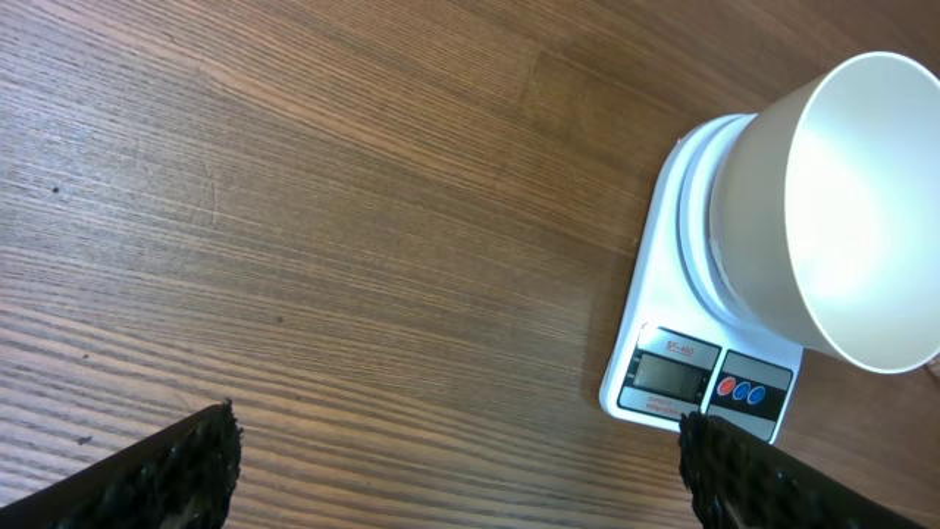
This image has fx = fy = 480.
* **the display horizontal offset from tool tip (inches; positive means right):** +4.9
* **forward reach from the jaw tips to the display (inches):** 6.6
